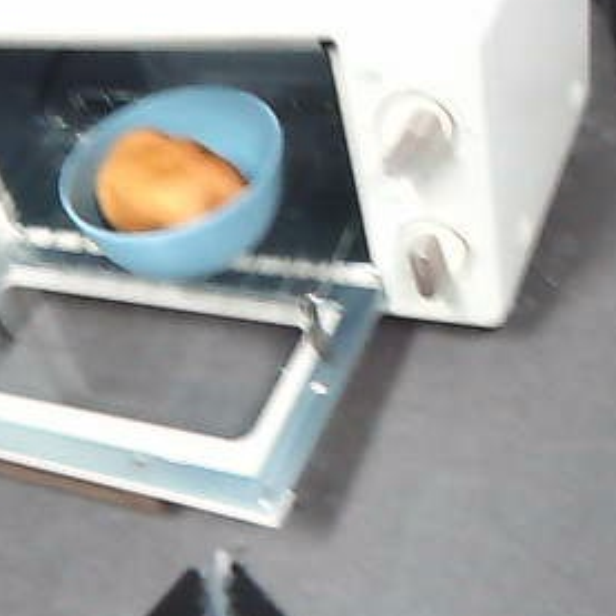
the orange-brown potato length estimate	3.1 inches
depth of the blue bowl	21.2 inches
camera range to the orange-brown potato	20.1 inches
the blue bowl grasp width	4.4 inches
